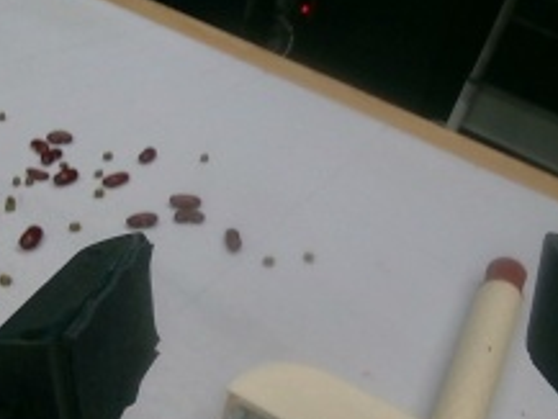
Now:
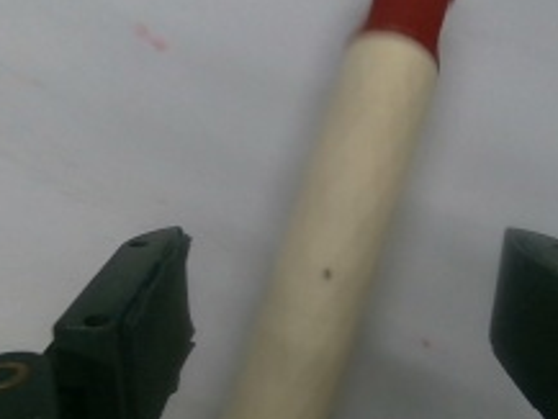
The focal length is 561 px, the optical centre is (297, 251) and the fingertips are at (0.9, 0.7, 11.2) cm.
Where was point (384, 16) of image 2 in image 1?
[497, 276]
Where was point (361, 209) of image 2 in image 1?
[496, 335]
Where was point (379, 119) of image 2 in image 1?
[501, 308]
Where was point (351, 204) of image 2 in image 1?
[491, 332]
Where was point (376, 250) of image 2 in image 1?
[505, 350]
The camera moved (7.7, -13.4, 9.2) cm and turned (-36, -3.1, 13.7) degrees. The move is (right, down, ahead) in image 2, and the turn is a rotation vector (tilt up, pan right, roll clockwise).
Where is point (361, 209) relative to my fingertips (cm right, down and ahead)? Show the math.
In image 1: (496, 335)
Lens distortion: small
With the camera's turn undone = (496, 335) rotated by (36, 3.1, -13.7) degrees = (533, -107)
Parallax in y = -107 − 209 = -316 px
Pixels from centre = -107 − 251 = -358 px
Depth = (focal length × move down − pixels from centre × move ahead) ÷ parallax = (561 × (-13.4) − (-358) × 9.2) ÷ (-316) = (-7517.4 − (-3293.6)) ÷ (-316) = -4223.8 ÷ (-316) = 13.4 cm
Right of the camera = (x − centre x) × depth ÷ focal length = (361 − 297) × 13.4 ÷ 561 = 1.5 cm
Down from the camera = (y − centre y) × depth ÷ focal length = (209 − 251) × 13.4 ÷ 561 = -1.0 cm
Offset = (right, down, depth) − fingertips = (1.5, -1.0, 13.4) − (0.9, 0.7, 11.2) = (0.6, -1.7, 2.2) cm
Would the fingertips close on that exact spot? no
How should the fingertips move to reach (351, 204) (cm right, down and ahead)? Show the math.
In image 1: (491, 332)
Lens distortion: small
With the camera's turn undone = (491, 332) rotated by (36, 3.1, -13.7) degrees = (527, -110)
Parallax in y = -110 − 204 = -314 px
Pixels from centre = -110 − 251 = -361 px
Depth = (focal length × move down − pixels from centre × move ahead) ÷ parallax = (561 × (-13.4) − (-361) × 9.2) ÷ (-314) = (-7517.4 − (-3321.2)) ÷ (-314) = -4196.2 ÷ (-314) = 13.4 cm
Right of the camera = (x − centre x) × depth ÷ focal length = (351 − 297) × 13.4 ÷ 561 = 1.3 cm
Down from the camera = (y − centre y) × depth ÷ focal length = (204 − 251) × 13.4 ÷ 561 = -1.1 cm
Offset = (right, down, depth) − fingertips = (1.3, -1.1, 13.4) − (0.9, 0.7, 11.2) = (0.4, -1.8, 2.2) cm
Would the fingertips close on that exact spot? no
